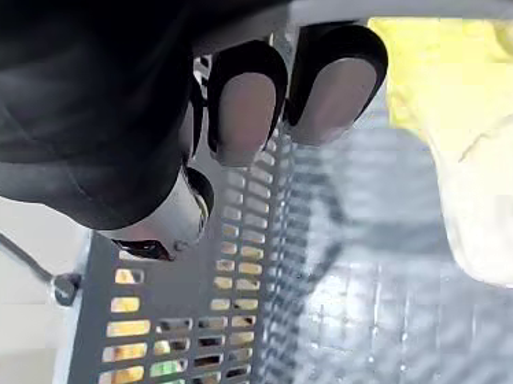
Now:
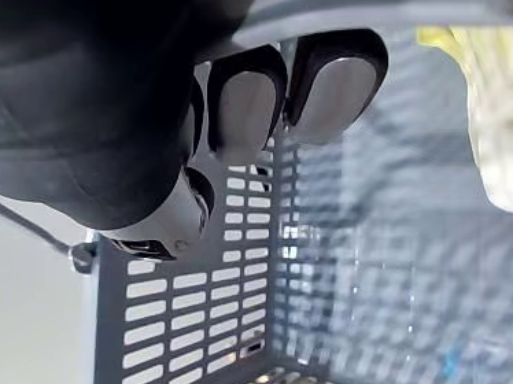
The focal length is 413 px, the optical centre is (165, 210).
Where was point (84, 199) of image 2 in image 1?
on the gripper
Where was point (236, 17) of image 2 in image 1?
on the gripper
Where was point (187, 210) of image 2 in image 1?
on the gripper
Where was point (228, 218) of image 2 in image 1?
hidden
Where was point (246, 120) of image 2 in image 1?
on the gripper
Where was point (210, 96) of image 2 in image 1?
on the gripper
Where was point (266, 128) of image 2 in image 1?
on the gripper
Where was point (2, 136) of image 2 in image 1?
on the gripper
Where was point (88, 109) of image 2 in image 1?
on the gripper
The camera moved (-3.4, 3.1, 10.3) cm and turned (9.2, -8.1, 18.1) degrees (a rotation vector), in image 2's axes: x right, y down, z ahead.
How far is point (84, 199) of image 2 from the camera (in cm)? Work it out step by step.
Same point in image 1: it moves with the camera, so can't triangulate
Depth by eye ≈ 8.2 cm
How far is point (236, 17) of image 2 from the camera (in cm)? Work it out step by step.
Same point in image 1: it moves with the camera, so can't triangulate
Depth by eye ≈ 6.3 cm
